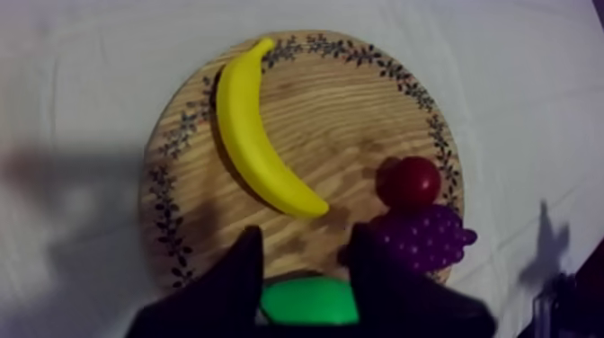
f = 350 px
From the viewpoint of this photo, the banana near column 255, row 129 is 26 cm away.
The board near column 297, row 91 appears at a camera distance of 31 cm.
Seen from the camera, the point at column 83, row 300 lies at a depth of 24 cm.
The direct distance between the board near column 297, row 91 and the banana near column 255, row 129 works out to 7 cm.
